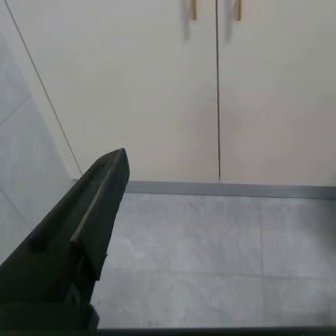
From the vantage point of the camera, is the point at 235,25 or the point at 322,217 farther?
the point at 322,217

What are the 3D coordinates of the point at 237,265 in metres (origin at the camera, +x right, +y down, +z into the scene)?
(0.195, 0.273, 0.825)

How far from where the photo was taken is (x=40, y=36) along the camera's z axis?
0.696 meters

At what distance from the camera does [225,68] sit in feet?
2.165

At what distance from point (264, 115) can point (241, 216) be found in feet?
1.193

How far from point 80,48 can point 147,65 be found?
14.4 cm

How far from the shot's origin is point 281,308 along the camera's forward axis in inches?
28.14

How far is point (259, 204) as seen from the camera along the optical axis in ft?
3.171

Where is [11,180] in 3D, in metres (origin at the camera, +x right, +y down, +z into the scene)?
(-0.351, 0.029, 0.758)

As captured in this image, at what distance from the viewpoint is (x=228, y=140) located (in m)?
0.795

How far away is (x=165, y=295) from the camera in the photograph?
0.799 metres

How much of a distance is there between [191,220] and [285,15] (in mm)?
635

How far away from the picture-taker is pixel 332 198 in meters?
0.926

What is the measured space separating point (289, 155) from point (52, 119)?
24.96 inches

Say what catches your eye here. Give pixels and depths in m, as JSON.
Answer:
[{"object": "grey floor tiles", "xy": [229, 252], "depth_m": 0.860}]

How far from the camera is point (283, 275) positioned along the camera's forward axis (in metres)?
0.777

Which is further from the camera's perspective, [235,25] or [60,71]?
[60,71]

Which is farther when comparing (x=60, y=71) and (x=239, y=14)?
(x=60, y=71)
